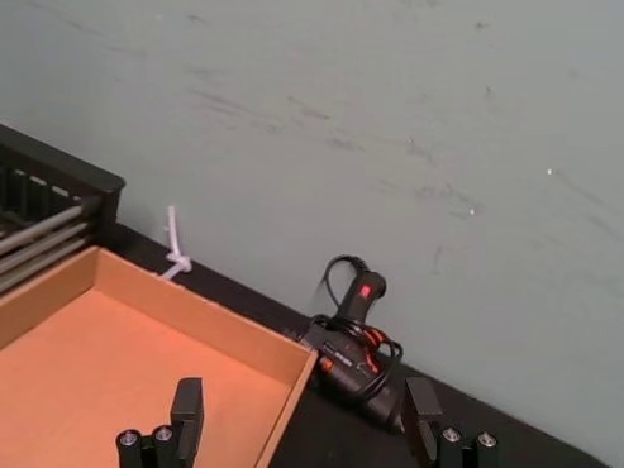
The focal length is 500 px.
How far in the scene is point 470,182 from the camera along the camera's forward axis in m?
0.40

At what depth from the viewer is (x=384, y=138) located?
0.41 m

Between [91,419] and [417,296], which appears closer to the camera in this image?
[91,419]

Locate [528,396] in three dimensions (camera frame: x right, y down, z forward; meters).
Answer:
(0.191, 0.144, 0.445)

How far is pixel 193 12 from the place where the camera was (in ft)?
1.38

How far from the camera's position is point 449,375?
46.1 centimetres

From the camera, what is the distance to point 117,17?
17.42 inches

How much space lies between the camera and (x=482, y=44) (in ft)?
1.20

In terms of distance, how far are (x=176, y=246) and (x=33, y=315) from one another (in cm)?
15.7

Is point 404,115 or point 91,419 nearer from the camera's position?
point 91,419

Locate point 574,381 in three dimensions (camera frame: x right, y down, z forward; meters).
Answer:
(0.222, 0.125, 0.429)

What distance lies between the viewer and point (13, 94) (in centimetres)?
50.9

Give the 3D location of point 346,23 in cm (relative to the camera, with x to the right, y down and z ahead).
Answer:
(2.6, -16.3, 38.8)

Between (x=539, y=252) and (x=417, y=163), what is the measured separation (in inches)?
4.69

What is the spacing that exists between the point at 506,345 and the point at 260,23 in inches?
13.49

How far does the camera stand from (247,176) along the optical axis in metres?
0.46

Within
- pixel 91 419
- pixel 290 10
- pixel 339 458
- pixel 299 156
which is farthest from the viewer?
pixel 299 156

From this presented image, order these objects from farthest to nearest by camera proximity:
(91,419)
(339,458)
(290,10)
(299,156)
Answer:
(299,156) > (290,10) > (339,458) > (91,419)

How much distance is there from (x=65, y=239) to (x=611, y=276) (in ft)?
1.37

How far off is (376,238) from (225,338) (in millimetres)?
155

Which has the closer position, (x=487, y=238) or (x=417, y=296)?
(x=487, y=238)

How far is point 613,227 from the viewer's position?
38.0cm

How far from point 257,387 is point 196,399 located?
21.7cm
